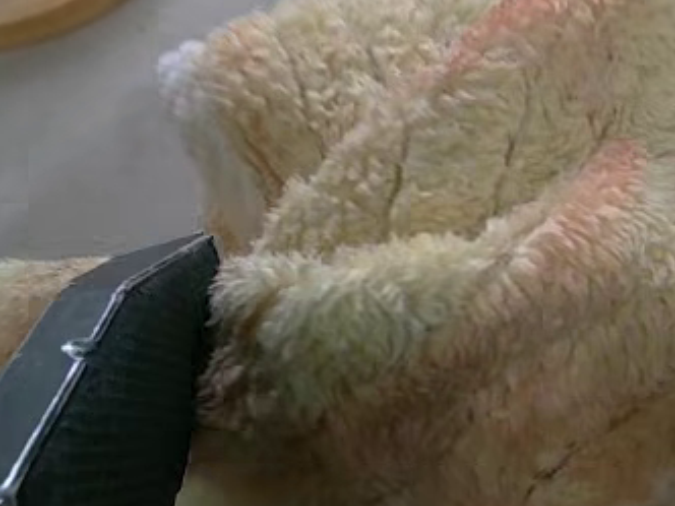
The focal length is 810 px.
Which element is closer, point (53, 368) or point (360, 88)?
point (53, 368)

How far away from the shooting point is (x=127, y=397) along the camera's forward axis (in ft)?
0.247

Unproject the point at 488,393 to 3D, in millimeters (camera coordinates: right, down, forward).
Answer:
(16, 15, 85)

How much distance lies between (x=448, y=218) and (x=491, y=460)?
0.087ft

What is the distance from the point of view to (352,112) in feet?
0.323

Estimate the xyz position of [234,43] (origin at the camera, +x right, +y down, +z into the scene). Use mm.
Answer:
(-14, -28, 106)

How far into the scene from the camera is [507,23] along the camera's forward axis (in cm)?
9.0

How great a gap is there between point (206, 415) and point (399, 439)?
0.068 ft

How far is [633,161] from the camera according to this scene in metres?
0.087

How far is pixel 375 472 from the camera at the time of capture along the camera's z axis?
8.9 centimetres

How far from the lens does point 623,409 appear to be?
87mm

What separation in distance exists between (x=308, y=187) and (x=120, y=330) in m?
0.028

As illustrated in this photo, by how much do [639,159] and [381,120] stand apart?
2.9 cm

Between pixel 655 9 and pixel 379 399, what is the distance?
5.5 centimetres

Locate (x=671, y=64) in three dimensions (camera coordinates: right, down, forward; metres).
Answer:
(0.040, -0.022, 0.090)

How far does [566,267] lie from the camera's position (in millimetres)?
79

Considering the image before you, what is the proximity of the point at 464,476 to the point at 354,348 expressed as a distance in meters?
0.020

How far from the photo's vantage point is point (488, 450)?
8.7cm

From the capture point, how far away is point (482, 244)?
3.24 inches
